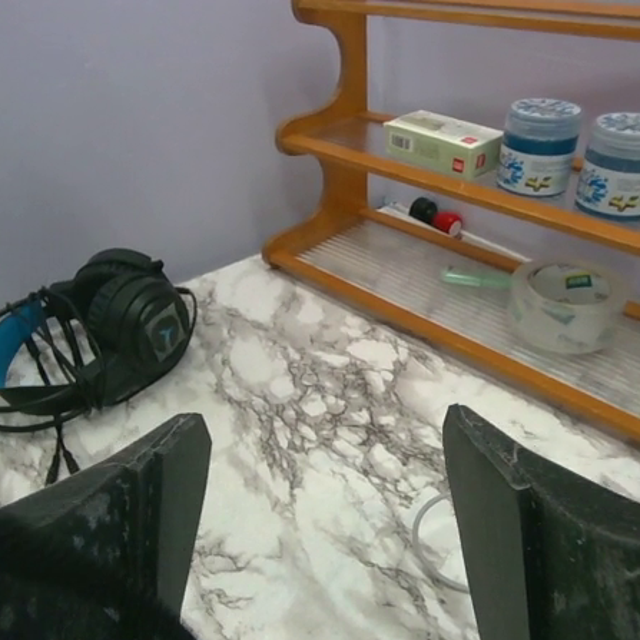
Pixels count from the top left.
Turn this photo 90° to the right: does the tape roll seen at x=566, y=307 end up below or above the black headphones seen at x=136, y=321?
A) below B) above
A
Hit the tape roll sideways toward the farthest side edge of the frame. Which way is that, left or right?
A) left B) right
A
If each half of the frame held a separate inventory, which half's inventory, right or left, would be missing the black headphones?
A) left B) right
B
